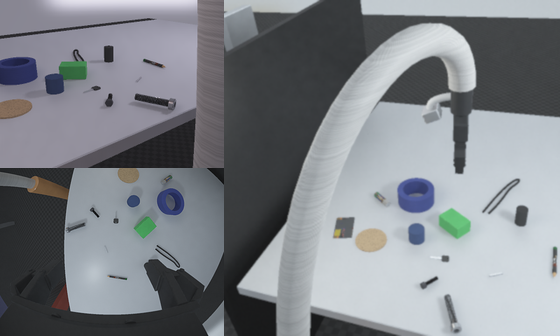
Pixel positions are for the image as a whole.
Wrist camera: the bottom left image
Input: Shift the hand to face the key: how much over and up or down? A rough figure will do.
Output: right: 2 cm, up: 3 cm
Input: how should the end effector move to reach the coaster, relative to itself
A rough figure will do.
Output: right: 7 cm, up: 22 cm, forward: 32 cm
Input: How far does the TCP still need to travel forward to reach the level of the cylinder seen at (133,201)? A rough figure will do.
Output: 28 cm
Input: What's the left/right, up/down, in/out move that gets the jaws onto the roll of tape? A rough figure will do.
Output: right: 28 cm, up: 14 cm, forward: 29 cm
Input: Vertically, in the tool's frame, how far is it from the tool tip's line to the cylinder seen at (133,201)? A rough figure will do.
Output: up: 10 cm
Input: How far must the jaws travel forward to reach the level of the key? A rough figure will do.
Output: 32 cm
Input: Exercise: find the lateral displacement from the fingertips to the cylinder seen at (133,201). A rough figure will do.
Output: right: 8 cm
